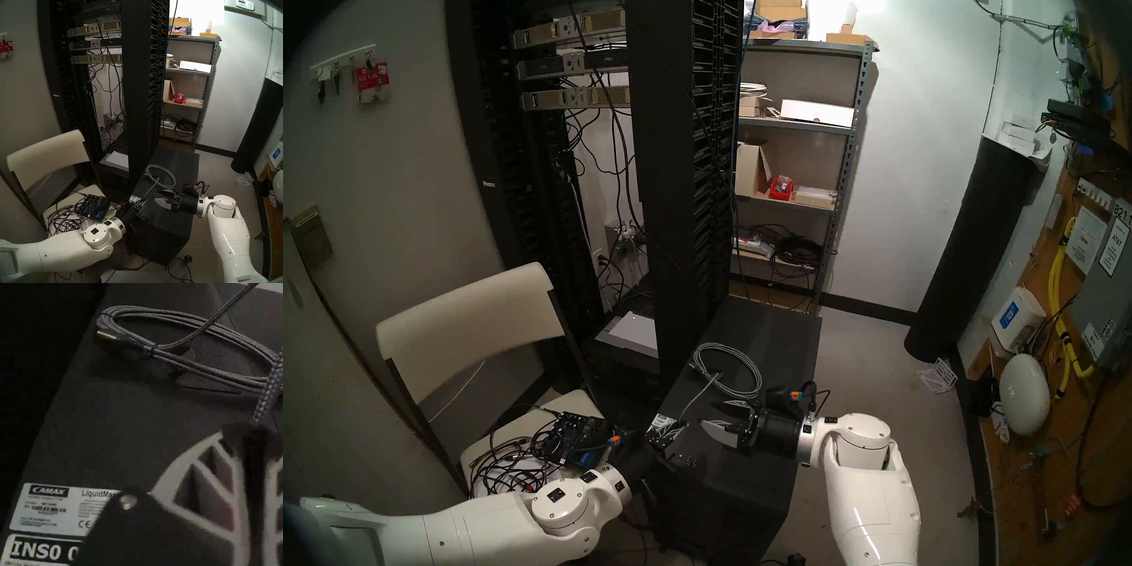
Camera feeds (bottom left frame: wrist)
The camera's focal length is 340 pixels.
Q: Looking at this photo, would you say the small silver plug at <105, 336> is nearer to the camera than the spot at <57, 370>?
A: yes
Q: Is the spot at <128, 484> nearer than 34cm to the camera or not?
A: yes
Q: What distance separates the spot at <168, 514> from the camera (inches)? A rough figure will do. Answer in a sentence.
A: The depth of the spot at <168, 514> is 3in.
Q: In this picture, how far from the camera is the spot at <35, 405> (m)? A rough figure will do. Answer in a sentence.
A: From the lens, the spot at <35, 405> is about 0.53m away.
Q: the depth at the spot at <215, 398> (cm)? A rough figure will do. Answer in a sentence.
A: The spot at <215, 398> sits 30cm from the camera.
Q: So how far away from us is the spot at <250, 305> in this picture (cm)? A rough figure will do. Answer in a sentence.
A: Seen from the camera, the spot at <250, 305> lies at a depth of 52cm.
